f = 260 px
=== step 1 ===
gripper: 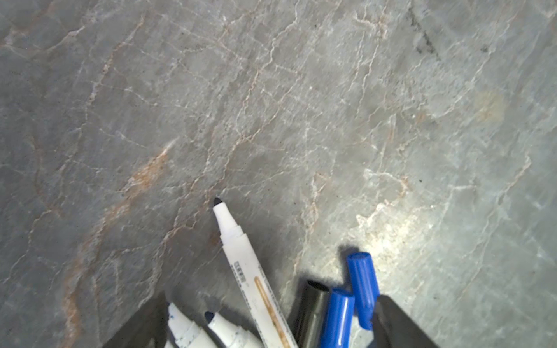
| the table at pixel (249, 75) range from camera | 148 mm |
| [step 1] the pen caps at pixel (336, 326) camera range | 139 mm |
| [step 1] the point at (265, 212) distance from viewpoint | 147 mm |
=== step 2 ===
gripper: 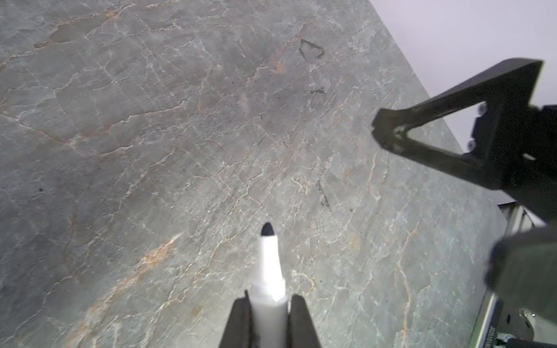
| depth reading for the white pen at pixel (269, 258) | 84 mm |
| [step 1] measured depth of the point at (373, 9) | 160 mm |
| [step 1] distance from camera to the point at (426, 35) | 164 mm |
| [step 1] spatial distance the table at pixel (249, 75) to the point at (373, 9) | 85 mm |
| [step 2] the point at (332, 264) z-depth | 278 mm |
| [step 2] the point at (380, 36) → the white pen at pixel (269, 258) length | 514 mm |
